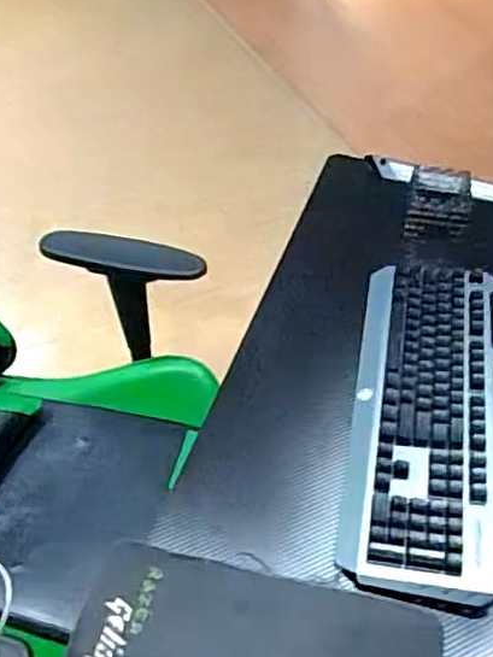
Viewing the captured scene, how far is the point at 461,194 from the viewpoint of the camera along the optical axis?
1.02m

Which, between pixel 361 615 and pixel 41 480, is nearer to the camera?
pixel 361 615

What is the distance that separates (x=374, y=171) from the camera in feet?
3.68

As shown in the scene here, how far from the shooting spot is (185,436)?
1.12 m

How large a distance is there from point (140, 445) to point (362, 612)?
0.54 meters

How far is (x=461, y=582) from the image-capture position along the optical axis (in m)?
0.66

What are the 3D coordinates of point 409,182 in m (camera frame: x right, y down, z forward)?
(0.252, -0.225, 1.068)

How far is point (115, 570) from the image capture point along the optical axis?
1.01m

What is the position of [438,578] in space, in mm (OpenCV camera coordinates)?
(186, 241, 661)

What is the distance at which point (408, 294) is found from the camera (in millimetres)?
913

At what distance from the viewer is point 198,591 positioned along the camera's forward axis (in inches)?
26.73

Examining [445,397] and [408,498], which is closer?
[408,498]

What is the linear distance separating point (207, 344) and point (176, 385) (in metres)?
0.76

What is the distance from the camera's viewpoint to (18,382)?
3.857ft

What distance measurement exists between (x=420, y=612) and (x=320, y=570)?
0.343 feet

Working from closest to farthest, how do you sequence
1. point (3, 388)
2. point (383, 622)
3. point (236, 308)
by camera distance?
point (383, 622) < point (3, 388) < point (236, 308)

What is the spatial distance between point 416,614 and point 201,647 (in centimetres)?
20.9

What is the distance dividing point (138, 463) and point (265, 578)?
45.9 centimetres

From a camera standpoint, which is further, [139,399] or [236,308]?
[236,308]

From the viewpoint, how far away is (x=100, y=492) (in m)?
1.08

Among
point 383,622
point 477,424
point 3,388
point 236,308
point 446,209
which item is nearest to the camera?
point 383,622

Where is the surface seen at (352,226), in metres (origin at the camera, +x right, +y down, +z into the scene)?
(0.166, -0.160, 1.078)

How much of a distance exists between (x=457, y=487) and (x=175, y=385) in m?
0.56
